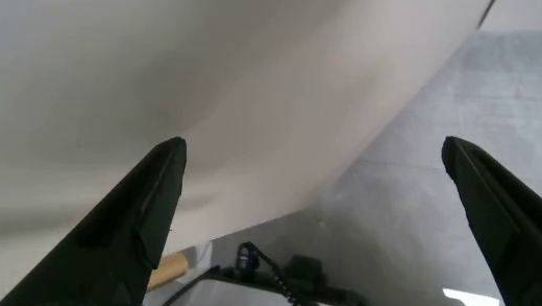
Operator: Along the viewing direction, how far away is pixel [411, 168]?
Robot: approx. 66.2 centimeters
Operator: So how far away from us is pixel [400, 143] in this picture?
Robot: approx. 67.3 centimeters
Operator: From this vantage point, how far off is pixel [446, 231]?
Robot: approx. 63.2 centimeters
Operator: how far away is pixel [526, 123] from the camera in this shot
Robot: approx. 60.0 centimeters
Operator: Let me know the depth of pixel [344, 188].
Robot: approx. 70.5 centimeters
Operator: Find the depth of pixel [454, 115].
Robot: approx. 64.2 centimeters
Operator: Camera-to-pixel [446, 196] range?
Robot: approx. 63.7 centimeters
